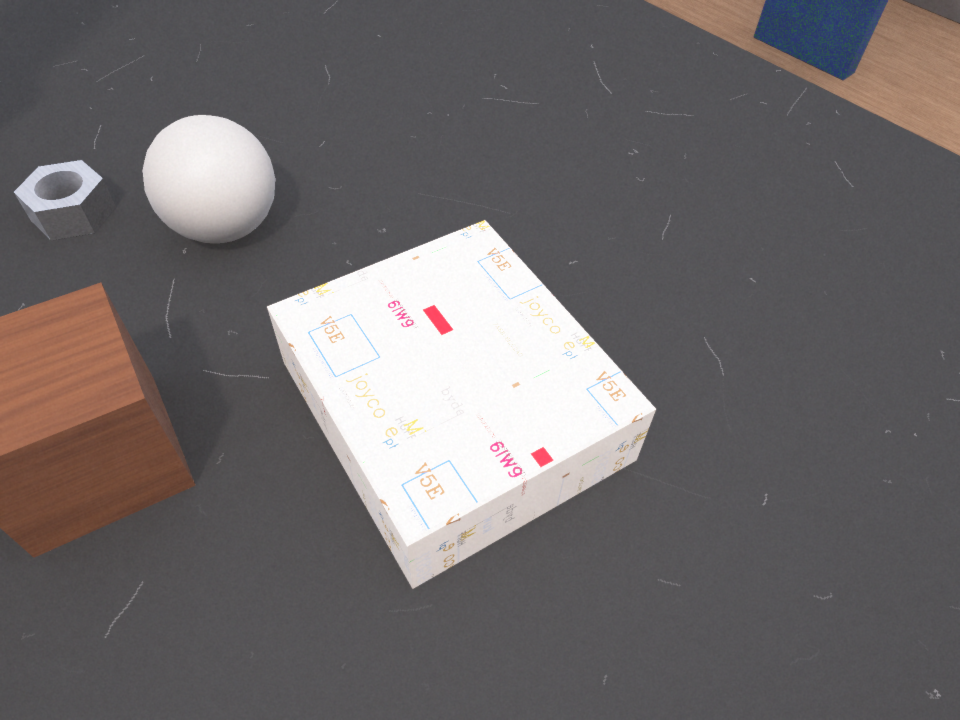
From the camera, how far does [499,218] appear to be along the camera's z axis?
278 mm

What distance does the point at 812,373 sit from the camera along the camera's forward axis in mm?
236

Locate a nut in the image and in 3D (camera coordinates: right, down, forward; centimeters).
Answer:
(69,210), at (-14.3, -5.2, 25.7)

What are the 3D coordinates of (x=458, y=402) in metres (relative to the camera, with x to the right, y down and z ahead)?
(-0.006, 0.011, 0.192)

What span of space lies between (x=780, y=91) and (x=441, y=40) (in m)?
0.16

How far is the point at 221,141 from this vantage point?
0.777 feet

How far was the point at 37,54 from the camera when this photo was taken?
0.34 m

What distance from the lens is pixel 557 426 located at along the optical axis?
0.19 meters

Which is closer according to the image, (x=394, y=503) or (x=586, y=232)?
(x=394, y=503)

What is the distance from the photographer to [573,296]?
0.25 meters

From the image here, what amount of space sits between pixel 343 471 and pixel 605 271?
4.61 inches

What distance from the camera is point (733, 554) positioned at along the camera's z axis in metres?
0.20

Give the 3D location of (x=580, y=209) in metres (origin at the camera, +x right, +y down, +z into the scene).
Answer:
(0.039, -0.058, 0.282)

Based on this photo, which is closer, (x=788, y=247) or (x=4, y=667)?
(x=4, y=667)

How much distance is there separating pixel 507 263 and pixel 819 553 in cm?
11.9

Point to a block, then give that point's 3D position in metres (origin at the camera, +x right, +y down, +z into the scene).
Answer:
[79,423], at (-0.091, 0.014, 0.168)

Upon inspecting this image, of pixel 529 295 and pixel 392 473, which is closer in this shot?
pixel 392 473

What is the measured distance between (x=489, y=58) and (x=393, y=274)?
0.573 feet

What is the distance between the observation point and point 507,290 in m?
0.22
